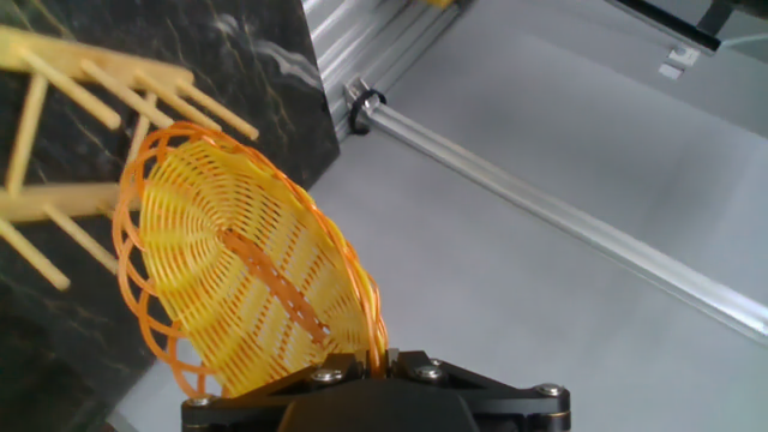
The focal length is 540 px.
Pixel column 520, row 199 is 271 mm above the table.
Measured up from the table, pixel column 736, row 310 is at 518 mm.
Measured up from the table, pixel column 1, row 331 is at 0 mm.
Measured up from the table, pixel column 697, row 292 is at 479 mm.
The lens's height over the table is 367 mm.
